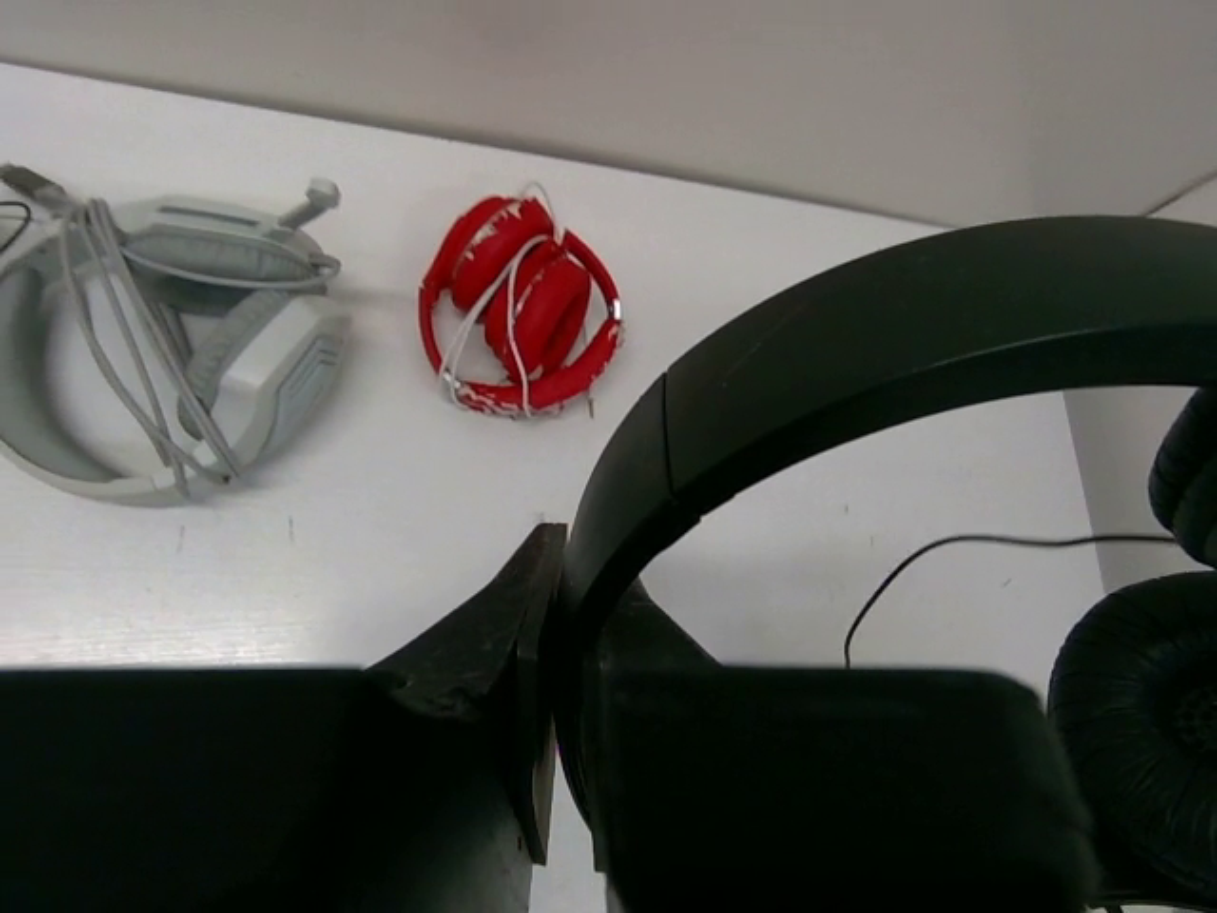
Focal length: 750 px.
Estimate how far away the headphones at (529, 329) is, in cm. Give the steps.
Actual span: about 14.1 cm
Opposite edges: (443, 243), (588, 388)
Span in pixels = sqrt((588 - 443)^2 + (388 - 243)^2) = 205 px
Depth = focal length * actual span / span in pixels = 750 * 14.1 / 205 = 51.6 cm
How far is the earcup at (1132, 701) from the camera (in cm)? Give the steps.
Actual span: about 5.5 cm
Opposite edges: (1132, 586), (1132, 851)
Span in pixels = 851 - 586 = 265 px
Depth = focal length * actual span / span in pixels = 750 * 5.5 / 265 = 15.6 cm
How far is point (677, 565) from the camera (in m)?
0.571
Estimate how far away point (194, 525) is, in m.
0.468
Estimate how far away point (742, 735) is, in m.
0.032
